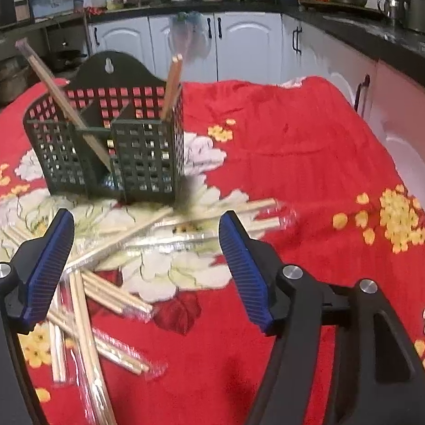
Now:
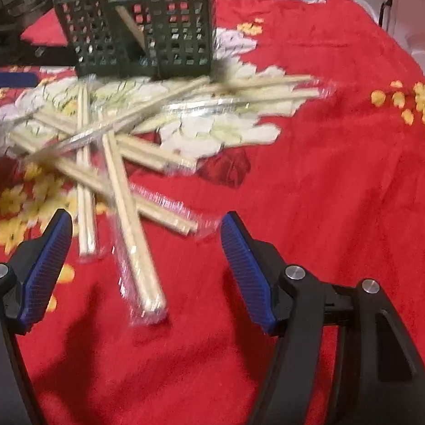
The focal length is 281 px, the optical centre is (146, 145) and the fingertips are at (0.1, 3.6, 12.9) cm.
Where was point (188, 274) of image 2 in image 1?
[139, 410]
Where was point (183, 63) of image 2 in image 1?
[149, 190]
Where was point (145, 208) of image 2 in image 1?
[104, 349]
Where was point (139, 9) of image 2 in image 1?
[105, 137]
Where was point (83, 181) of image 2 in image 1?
[53, 320]
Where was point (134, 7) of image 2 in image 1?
[101, 137]
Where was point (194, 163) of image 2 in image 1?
[150, 307]
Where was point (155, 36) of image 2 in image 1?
[121, 165]
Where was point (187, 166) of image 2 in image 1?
[144, 311]
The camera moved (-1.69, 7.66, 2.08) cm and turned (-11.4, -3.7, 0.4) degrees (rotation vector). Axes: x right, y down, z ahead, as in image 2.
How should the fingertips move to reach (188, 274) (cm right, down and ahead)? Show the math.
In image 1: (139, 410)
Lens distortion: too large to triangulate
Estimated depth: about 13.9 cm
Right of the camera: about 2.3 cm
Down from the camera: about 6.9 cm
Offset = (right, down, depth) - fingertips = (2.3, 6.9, 13.9) - (0.1, 3.6, 12.9) = (2.2, 3.3, 1.0) cm
Would the fingertips close on that exact spot? no
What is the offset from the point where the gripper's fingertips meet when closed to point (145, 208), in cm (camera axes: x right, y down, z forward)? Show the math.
In image 1: (104, 349)
Lens distortion: too large to triangulate
Estimated depth: about 16.9 cm
Right of the camera = (x - centre x) * depth / focal length = (145 - 146) * 16.9 / 281 = -0.1 cm
Down from the camera = (y - centre y) * depth / focal length = (208 - 145) * 16.9 / 281 = 3.8 cm
Offset = (right, down, depth) - fingertips = (-0.1, 3.8, 16.9) - (0.1, 3.6, 12.9) = (-0.2, 0.2, 4.0) cm
Would the fingertips close on that exact spot? no
